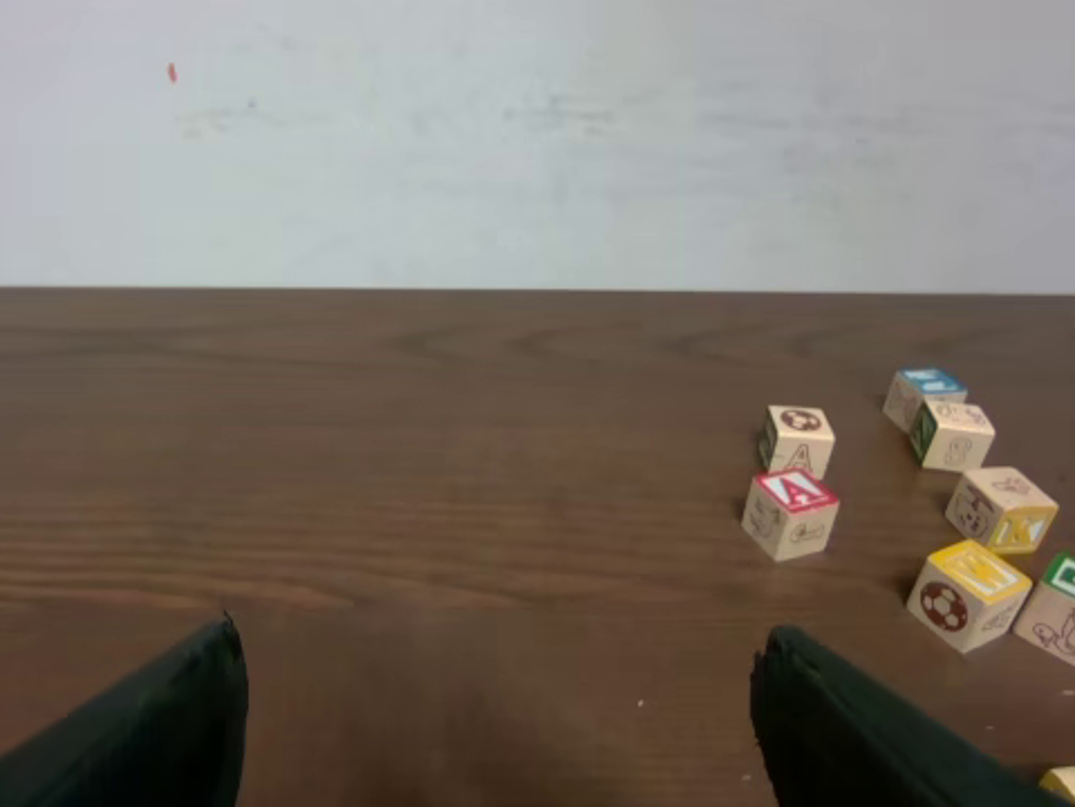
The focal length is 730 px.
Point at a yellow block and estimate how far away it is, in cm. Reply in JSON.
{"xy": [968, 592], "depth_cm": 29.2}
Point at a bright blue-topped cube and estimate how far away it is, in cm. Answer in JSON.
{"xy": [923, 397], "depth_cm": 41.5}
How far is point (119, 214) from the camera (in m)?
0.561
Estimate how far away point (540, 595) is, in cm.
32.5
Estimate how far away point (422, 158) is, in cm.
54.3
